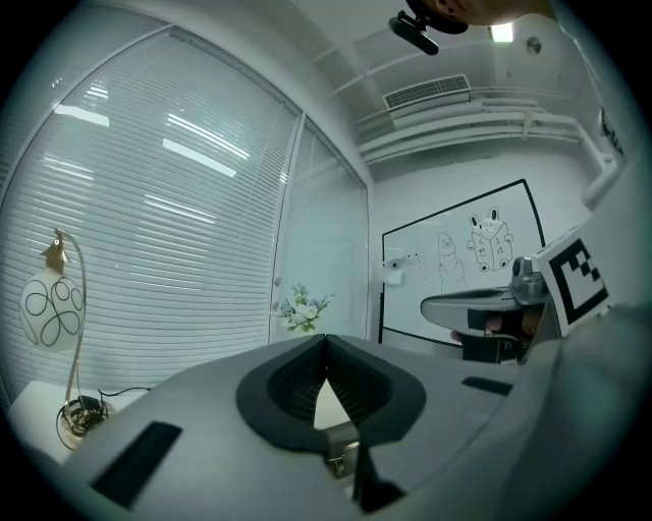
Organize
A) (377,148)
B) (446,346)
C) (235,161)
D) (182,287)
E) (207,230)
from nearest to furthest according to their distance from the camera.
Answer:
(182,287) < (207,230) < (235,161) < (446,346) < (377,148)

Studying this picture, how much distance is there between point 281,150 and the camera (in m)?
0.727

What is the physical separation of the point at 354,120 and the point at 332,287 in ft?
6.934

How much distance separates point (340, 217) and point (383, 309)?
2.960ft

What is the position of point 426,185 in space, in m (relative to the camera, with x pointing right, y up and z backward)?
(1.159, 0.857, -1.481)

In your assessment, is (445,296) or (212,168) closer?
(445,296)

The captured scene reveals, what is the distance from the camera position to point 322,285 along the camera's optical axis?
0.923m

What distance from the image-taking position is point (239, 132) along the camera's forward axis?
20.77 inches

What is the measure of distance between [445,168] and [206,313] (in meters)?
2.383

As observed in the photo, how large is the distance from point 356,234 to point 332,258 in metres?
0.455

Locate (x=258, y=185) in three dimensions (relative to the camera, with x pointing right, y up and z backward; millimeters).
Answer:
(-298, 333, -617)

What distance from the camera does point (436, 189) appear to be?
1403mm

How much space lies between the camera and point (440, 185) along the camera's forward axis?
137.9 cm

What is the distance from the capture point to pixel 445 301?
0.413ft

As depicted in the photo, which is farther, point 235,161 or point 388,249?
point 388,249

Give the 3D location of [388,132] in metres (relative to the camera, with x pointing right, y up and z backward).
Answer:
(0.782, 1.575, -1.499)

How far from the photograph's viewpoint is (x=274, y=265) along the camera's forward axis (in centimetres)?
66.0

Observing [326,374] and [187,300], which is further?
[187,300]

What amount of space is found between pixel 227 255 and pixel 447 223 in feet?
4.077

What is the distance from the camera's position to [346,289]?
115.4 centimetres

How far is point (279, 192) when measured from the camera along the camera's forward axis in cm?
71.1

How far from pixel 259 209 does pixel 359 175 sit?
4.166ft

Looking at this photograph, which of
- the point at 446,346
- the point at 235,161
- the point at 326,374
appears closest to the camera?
the point at 326,374
